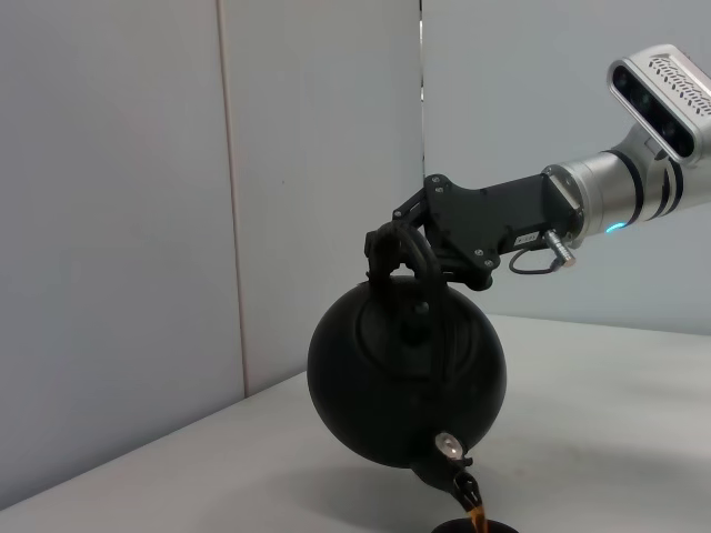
### Kindly provide the distance between the spot at [637, 515] and the spot at [534, 198]. Report lengths in meters.
0.210 meters.

### Is the spot at [99, 414] at less than 1 meter from the camera? (yes/no)
Yes.

### At what distance from the camera does the spot at [356, 322] appear in meters?
0.403 meters.

### Depth check: is the spot at [24, 305] in front of the spot at [618, 274] from the camera's point of view? (yes/no)
Yes.

### How far into the scene is the spot at [637, 515], counting from the camera in meters?
0.425 meters.

